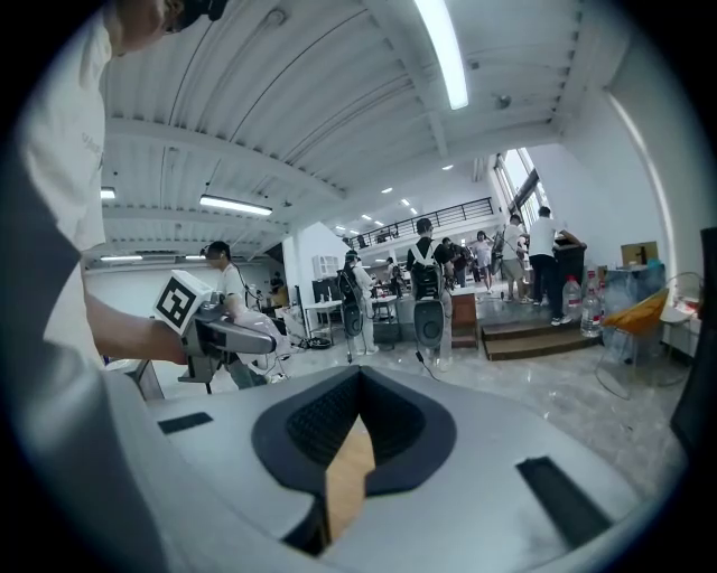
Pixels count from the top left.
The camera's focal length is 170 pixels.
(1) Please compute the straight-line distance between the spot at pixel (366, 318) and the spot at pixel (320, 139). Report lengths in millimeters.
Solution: 2619 millimeters
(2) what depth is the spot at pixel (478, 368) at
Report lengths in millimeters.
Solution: 1461 millimeters
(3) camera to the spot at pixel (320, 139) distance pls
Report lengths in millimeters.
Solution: 1782 millimeters
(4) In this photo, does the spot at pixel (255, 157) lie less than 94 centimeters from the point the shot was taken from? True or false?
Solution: false
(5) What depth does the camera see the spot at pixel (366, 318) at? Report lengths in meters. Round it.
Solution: 2.54 meters
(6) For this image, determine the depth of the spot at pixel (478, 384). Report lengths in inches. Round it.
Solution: 48 inches
